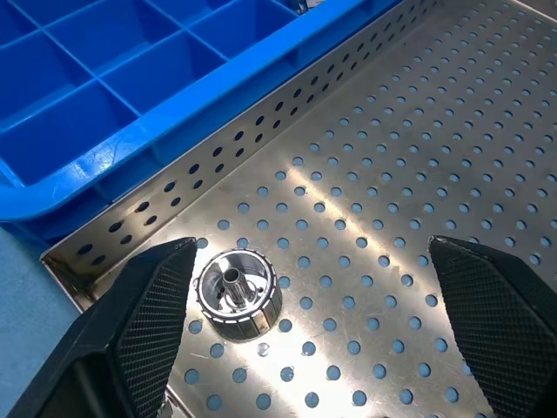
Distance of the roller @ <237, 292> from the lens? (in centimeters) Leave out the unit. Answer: 16.2
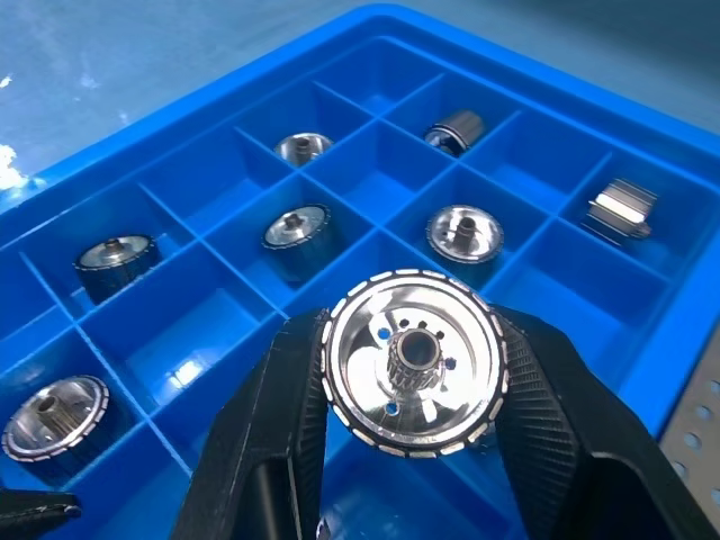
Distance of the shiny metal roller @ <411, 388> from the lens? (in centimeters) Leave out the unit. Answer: 8.2
